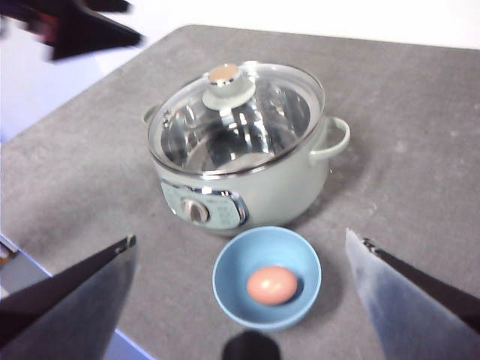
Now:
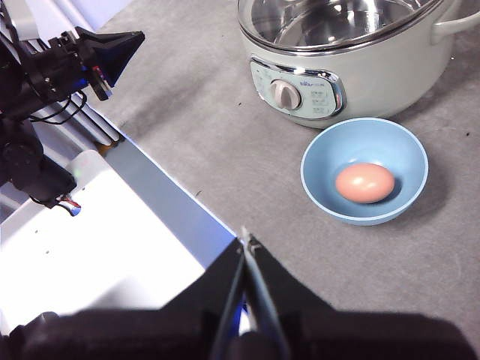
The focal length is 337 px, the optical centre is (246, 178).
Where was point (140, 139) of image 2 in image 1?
[44, 259]
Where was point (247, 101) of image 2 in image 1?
[161, 212]
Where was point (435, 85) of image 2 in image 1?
[320, 194]
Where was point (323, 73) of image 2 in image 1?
[226, 191]
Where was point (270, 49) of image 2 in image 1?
[178, 173]
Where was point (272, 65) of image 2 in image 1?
[181, 186]
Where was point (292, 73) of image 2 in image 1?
[199, 192]
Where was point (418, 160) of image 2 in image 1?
[312, 263]
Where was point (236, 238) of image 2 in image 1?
on the gripper
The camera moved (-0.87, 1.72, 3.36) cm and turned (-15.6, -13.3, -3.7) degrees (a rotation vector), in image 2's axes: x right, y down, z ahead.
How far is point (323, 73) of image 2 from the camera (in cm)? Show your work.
Same point in image 1: (226, 191)
Lens distortion: small
Corrected for the turn = (226, 191) rotated by (15.6, 13.3, 3.7) degrees = (308, 98)
Parallax in y = 98 - 73 = 25 px
Pixels from centre = 98 - 178 = -80 px
Depth = (focal length * move down - pixels from centre * move ahead) / parallax = (337 * 1.72 - (-80) * 3.36) / 25 = (579.64 - (-268.8)) / 25 = 848.44 / 25 = 33.9 cm
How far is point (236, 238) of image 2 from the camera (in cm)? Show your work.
Same point in image 1: it moves with the camera, so can't triangulate
Depth by eye: about 12.5 cm
